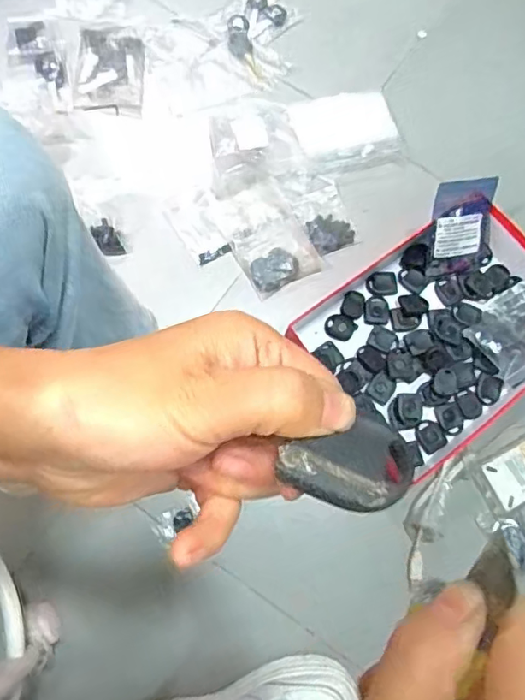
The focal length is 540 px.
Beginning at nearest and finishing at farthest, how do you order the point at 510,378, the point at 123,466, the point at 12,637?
the point at 123,466 < the point at 12,637 < the point at 510,378

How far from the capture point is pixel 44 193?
9.45 inches

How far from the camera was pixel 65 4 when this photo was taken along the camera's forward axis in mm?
770

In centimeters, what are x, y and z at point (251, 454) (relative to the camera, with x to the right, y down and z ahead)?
(-0.3, 3.3, 16.8)

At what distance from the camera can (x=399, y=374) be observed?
26.36 inches

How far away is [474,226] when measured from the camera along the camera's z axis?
69.3 cm

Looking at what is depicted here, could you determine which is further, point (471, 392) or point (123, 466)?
point (471, 392)

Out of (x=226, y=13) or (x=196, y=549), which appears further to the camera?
(x=226, y=13)

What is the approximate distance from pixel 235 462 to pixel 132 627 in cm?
50.7

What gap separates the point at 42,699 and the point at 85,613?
0.277ft

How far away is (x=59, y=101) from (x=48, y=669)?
2.271 ft

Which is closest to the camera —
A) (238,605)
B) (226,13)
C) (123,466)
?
(123,466)

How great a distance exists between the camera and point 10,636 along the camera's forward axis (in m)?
0.50

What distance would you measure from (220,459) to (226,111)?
69.9 centimetres

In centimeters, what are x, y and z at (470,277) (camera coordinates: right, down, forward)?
(27.5, -9.5, 71.1)

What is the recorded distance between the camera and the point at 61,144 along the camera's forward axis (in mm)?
721

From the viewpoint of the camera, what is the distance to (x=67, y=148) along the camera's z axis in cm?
72.2

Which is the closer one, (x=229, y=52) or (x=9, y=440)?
(x=9, y=440)

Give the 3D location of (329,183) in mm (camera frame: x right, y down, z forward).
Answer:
(93, -229, 742)

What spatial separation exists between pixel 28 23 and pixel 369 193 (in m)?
0.54

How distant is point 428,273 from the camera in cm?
69.9

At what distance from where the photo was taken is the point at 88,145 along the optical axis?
2.379 feet
